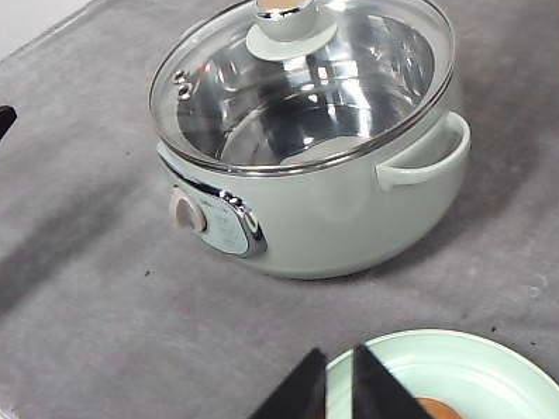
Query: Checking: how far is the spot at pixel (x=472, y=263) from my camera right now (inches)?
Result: Close to 19.5 inches.
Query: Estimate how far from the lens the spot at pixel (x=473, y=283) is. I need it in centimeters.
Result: About 48.3 centimeters.
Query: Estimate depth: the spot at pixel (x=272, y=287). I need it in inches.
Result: The camera is 20.9 inches from the spot at pixel (x=272, y=287).
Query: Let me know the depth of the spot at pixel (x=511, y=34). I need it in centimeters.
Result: Estimated at 68.3 centimeters.
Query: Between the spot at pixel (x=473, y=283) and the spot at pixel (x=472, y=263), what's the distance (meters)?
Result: 0.019 meters
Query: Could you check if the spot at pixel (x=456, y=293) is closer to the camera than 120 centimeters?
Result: yes
